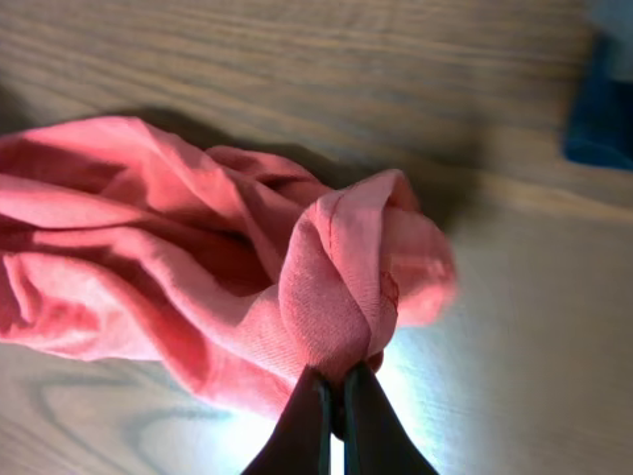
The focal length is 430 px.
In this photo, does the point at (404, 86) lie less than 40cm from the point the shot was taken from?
Yes
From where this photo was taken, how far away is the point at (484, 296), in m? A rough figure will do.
0.25m
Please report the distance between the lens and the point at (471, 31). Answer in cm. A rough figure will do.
24cm
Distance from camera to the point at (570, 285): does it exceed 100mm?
Yes
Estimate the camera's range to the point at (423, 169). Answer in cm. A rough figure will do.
25cm
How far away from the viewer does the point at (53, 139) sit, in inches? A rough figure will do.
12in
